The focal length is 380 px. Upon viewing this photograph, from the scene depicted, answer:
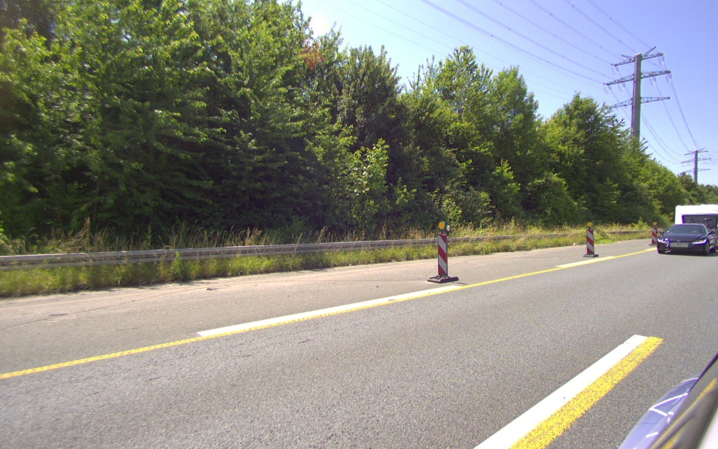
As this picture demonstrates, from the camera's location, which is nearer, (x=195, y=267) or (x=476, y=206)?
(x=195, y=267)

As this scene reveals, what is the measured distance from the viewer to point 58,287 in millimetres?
8214

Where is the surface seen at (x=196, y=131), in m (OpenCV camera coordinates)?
(-5.43, -2.98, 12.65)

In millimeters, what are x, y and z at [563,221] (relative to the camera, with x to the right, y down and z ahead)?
(16721, -285, 31201)

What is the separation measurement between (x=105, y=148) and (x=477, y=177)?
22.5 meters

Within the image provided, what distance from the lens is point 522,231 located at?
2235 cm

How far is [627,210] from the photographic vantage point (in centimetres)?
4296

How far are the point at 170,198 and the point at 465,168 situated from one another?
1906 cm

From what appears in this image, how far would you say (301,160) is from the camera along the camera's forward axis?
17.3 m

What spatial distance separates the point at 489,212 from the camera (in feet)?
91.2

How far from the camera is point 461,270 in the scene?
38.1 ft

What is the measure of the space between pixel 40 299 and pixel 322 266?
23.6 ft

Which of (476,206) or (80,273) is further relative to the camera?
(476,206)

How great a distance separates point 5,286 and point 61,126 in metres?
7.32

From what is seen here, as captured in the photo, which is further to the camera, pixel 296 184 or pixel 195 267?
pixel 296 184

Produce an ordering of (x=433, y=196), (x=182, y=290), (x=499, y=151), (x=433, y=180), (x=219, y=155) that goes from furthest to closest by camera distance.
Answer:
(x=499, y=151), (x=433, y=180), (x=433, y=196), (x=219, y=155), (x=182, y=290)

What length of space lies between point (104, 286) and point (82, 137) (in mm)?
6121

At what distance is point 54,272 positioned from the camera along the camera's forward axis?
8345 mm

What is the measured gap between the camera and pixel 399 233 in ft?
61.8

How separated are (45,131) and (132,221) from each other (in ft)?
12.5

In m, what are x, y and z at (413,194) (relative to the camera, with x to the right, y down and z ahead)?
(2.65, -1.41, 18.35)

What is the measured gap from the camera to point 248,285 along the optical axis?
9.02 m

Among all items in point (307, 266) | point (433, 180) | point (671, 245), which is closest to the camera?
point (307, 266)
